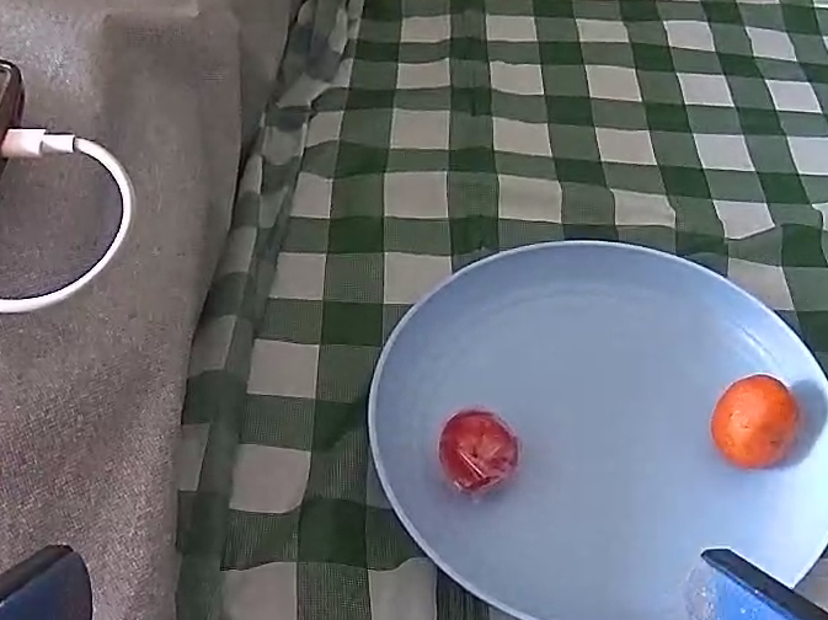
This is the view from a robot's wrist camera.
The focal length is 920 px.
Q1. From the camera's view, can you rule out the orange at (752, 427) being to the left of the red fruit at (479, 449)?
(A) no (B) yes
A1. (B) yes

Q2. From the camera's view, to catch the orange at (752, 427) before it topples sideways into the red fruit at (479, 449), put the support on its right or left side?
(A) right (B) left
A2. (B) left

